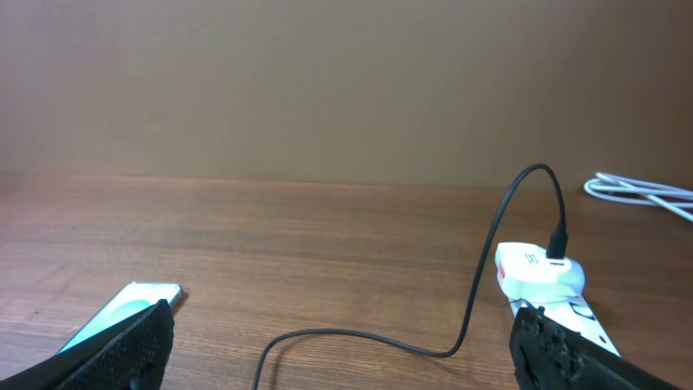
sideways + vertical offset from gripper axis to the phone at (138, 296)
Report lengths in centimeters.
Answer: left 22.0, down 18.3
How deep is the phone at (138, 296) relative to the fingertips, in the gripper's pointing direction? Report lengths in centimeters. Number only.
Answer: 22.0
